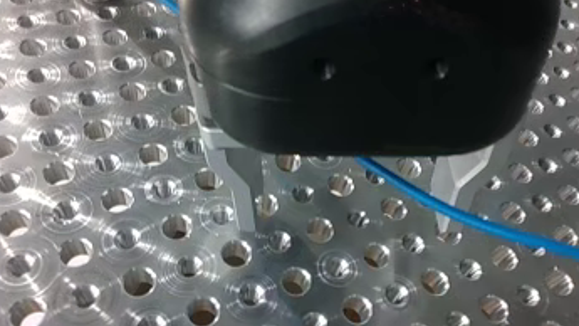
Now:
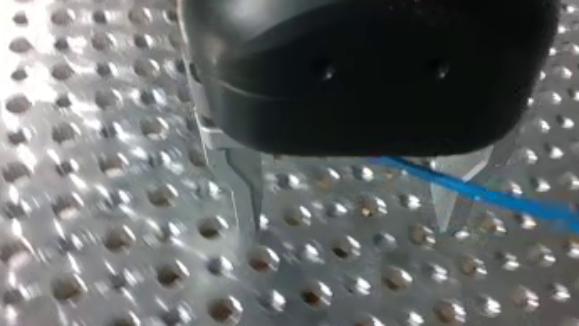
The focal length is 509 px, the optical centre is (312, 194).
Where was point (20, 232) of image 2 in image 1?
out of view
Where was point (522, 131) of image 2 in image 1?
[562, 168]
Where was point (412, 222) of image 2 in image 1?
[479, 293]
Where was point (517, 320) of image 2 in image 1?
out of view
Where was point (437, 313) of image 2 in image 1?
out of view
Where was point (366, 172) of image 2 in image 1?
[418, 241]
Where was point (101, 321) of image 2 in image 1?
out of view
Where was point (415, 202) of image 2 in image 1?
[476, 268]
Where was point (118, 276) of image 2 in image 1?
out of view
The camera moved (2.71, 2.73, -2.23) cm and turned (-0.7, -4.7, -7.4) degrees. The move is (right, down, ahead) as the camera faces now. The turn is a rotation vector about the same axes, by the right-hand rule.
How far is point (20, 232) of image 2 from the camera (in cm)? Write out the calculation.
Same point in image 1: out of view, so can't triangulate
Estimated depth ~ 15.5 cm
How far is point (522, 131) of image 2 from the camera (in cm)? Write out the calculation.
Same point in image 1: (562, 168)
Lens distortion: small
Corrected for the turn = (562, 168) rotated by (0.7, 4.7, 7.4) degrees = (618, 197)
Parallax in x = 618 - 522 = 96 px
Pixels from centre = 618 - 312 = 306 px
Depth = (focal length * move right - pixels from centre * move ahead) / parallax = (509 * 2.71 - 306 * (-2.23)) / 96 = (1379.39 - (-682.38)) / 96 = 2061.77 / 96 = 21.5 cm
